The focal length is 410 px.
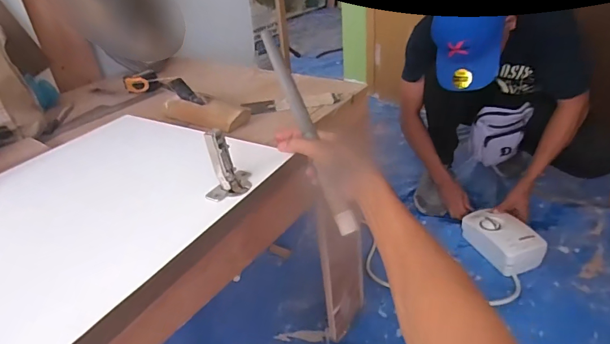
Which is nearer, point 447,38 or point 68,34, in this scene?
point 68,34

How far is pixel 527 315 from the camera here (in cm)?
102.0

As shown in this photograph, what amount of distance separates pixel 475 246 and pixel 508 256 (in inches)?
6.29

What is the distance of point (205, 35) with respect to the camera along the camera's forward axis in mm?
1376

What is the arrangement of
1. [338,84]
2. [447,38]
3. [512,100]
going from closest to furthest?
[338,84]
[447,38]
[512,100]

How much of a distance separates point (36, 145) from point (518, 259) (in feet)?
3.697

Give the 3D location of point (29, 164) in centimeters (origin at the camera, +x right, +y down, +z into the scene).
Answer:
(-37.4, -1.0, 55.2)

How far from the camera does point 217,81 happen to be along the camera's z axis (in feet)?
2.836

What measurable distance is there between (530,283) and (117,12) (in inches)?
50.75

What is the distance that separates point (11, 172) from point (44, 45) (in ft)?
1.663

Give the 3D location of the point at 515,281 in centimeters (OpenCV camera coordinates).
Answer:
(57.9, 30.0, 111.5)

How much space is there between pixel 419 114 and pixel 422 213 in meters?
0.342

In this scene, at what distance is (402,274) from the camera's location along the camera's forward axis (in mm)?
369

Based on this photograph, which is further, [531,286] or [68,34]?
[531,286]

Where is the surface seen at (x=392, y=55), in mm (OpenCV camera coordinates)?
(486, -649, 2260)

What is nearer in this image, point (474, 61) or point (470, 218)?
point (474, 61)

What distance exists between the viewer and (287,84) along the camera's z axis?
57.4 centimetres

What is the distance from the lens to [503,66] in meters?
1.352

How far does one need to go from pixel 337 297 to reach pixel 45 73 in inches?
33.37

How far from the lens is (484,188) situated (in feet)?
4.910

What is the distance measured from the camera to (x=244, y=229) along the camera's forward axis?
0.566 meters

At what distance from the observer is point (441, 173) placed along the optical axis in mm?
1366

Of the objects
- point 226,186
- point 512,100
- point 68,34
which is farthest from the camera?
point 512,100
